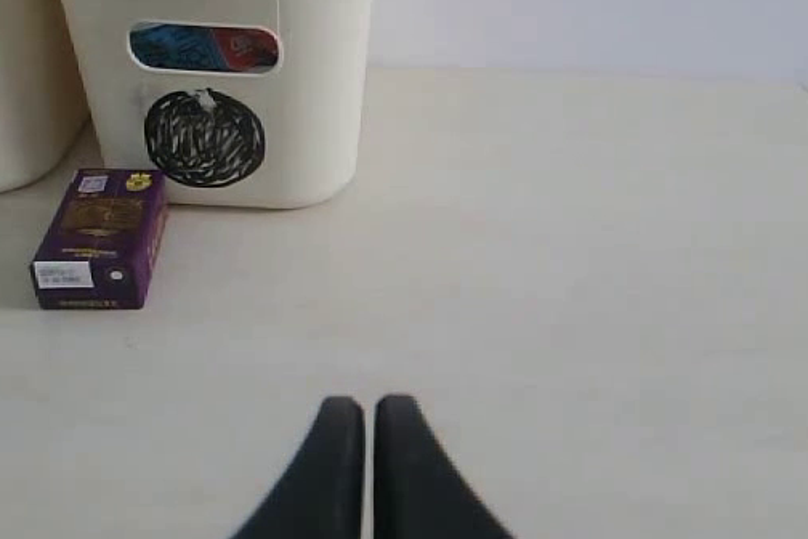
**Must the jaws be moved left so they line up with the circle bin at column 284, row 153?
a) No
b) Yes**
b

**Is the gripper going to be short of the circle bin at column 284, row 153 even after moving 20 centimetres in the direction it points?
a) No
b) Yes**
b

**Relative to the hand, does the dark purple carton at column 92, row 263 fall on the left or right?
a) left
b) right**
a

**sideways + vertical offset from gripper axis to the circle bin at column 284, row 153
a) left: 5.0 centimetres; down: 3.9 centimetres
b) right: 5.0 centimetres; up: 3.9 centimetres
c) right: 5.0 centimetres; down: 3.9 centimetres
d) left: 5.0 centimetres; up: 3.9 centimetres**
a

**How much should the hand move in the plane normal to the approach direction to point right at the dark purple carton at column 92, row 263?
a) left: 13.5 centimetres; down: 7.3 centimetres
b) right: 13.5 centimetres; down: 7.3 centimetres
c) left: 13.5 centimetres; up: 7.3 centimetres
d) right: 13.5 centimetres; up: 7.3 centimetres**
a

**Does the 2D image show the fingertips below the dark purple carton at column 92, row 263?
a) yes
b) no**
a

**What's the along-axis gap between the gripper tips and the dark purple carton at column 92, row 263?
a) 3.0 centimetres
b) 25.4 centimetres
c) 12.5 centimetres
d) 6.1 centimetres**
b

